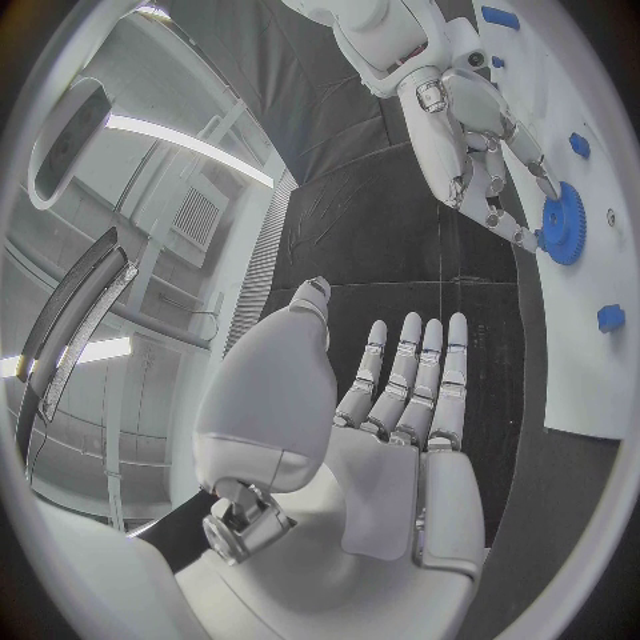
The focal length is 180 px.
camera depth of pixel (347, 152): 1.0m
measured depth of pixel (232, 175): 1.9m
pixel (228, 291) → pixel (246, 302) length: 0.4m
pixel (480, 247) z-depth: 0.5m
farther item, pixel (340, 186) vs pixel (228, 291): pixel (228, 291)
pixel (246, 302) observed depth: 1.5m
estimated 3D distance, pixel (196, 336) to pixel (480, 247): 2.4m
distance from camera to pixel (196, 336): 1.7m
